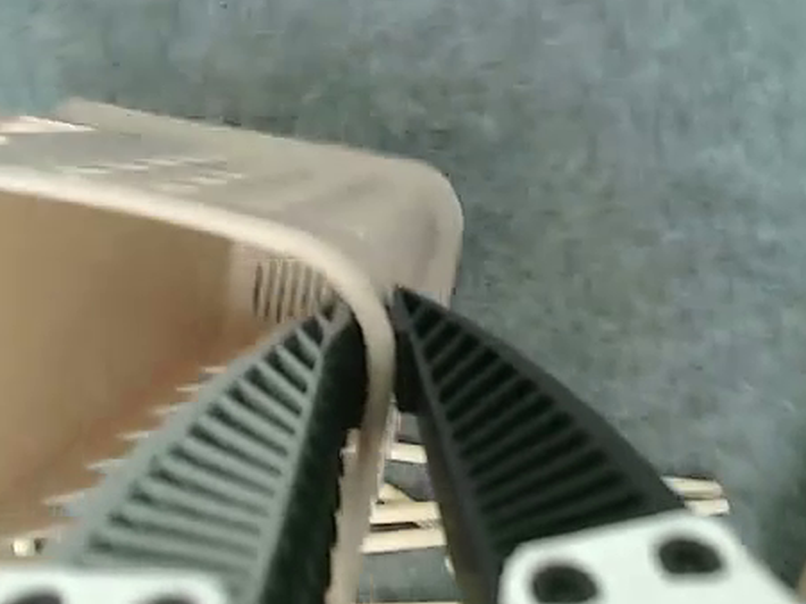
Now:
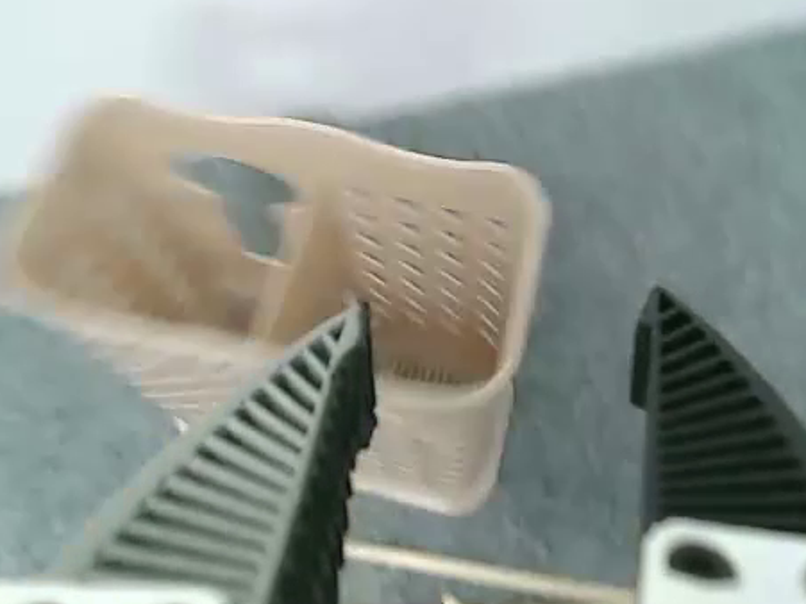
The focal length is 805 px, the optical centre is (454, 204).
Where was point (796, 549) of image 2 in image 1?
on the gripper
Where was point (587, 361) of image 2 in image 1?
[555, 195]
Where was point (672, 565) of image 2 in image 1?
on the gripper
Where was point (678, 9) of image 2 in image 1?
out of view
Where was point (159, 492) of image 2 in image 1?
on the gripper
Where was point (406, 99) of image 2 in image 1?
out of view
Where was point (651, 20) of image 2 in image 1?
out of view
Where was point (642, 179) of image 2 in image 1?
out of view
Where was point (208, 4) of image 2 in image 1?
out of view
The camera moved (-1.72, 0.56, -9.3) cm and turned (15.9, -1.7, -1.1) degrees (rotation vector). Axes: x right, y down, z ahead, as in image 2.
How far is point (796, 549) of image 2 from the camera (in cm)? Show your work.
Same point in image 1: it moves with the camera, so can't triangulate
Depth: about 7.6 cm
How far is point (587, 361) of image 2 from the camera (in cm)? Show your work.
Same point in image 1: (555, 195)
Lens distortion: small
Corrected for the turn = (555, 195) rotated by (-15.9, 1.7, 1.1) degrees = (582, 426)
Disparity in y = 426 - 361 = 65 px
Pixels from centre = 426 - 204 = 222 px
Depth = (focal length * move down - pixels from centre * move ahead) / disparity = (805 * 0.56 - 222 * (-9.3)) / 65 = (450.8 - (-2064.6)) / 65 = 2515.4 / 65 = 38.7 cm
